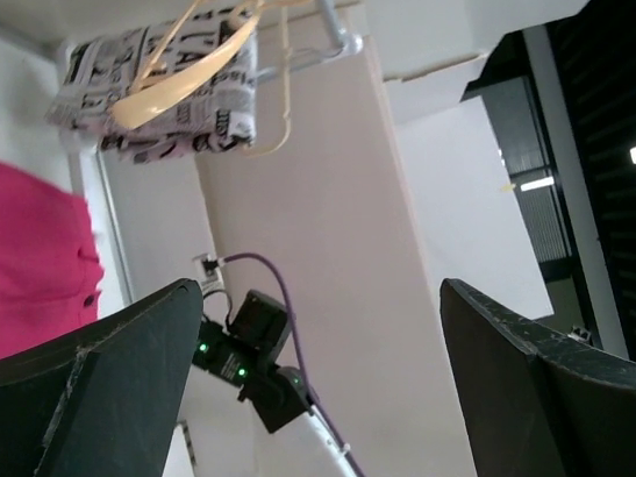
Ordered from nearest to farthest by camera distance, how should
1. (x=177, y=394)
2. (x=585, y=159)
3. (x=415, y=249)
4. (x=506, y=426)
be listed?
(x=506, y=426) < (x=177, y=394) < (x=415, y=249) < (x=585, y=159)

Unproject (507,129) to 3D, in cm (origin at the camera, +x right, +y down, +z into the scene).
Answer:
(146.8, -84.2, 344.8)

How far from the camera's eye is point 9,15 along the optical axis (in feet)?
2.32

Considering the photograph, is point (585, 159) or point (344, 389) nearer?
point (344, 389)

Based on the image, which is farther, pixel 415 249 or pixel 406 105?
pixel 406 105

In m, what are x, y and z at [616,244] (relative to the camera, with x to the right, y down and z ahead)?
(2.149, 0.046, 3.158)

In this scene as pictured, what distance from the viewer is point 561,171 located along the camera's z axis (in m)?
3.31

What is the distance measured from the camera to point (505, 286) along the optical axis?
6.564 ft

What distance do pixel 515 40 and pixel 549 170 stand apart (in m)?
1.04

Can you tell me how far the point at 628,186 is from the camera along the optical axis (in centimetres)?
282.1

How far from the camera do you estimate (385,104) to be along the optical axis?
3.035ft

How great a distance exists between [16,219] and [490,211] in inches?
71.72

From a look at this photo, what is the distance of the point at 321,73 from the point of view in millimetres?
928

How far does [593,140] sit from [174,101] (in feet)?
11.07

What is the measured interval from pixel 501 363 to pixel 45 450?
0.271 feet

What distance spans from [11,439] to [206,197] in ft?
3.04

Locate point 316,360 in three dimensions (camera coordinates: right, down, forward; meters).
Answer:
(-0.002, 0.248, 0.930)

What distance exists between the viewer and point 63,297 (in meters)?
0.69

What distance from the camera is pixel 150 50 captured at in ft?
2.23

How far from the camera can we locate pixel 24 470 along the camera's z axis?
0.224 ft

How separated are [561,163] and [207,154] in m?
3.14

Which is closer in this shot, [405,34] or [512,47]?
[405,34]

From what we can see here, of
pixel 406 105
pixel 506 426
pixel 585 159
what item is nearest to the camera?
pixel 506 426
